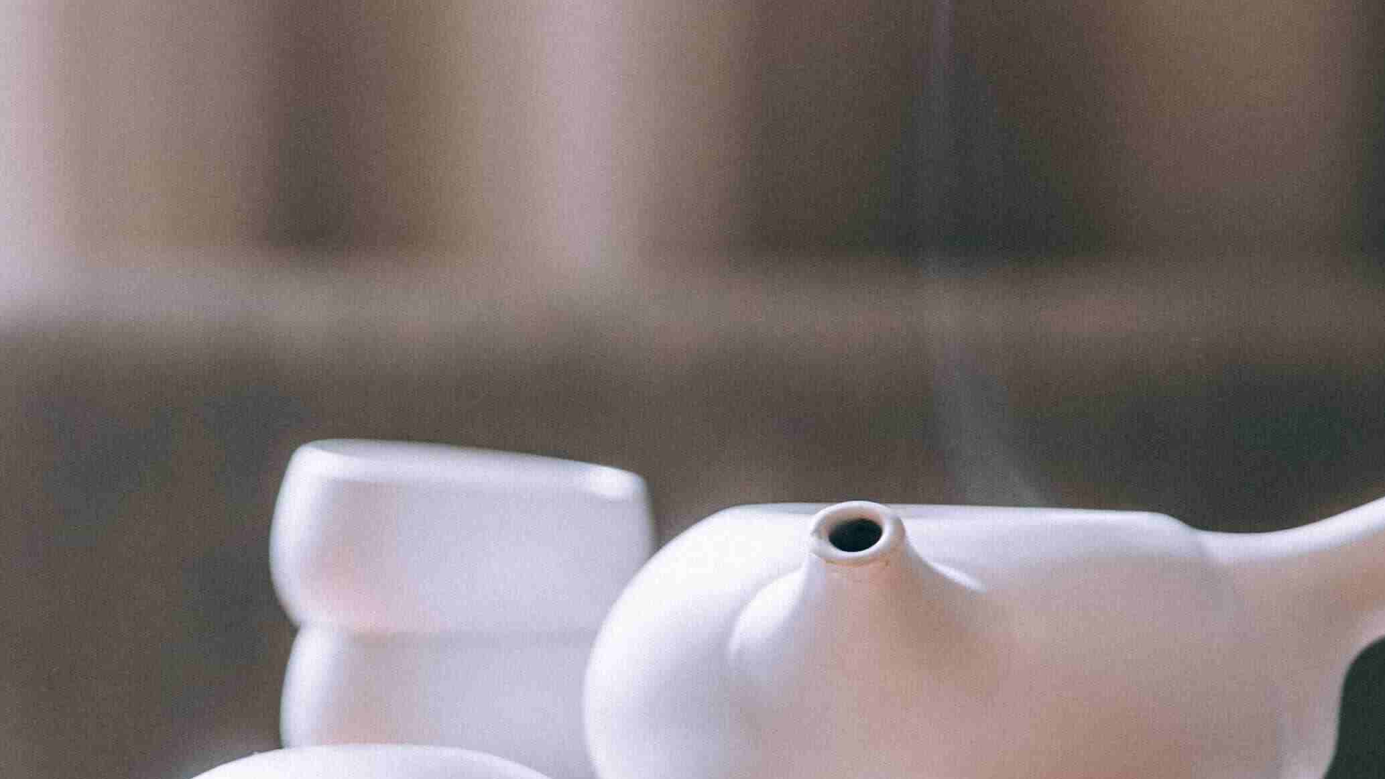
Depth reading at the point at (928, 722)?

63.0 cm.

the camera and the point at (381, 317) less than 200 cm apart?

Yes.

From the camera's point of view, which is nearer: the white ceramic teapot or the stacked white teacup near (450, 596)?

The white ceramic teapot.

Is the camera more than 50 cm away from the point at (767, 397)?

Yes.

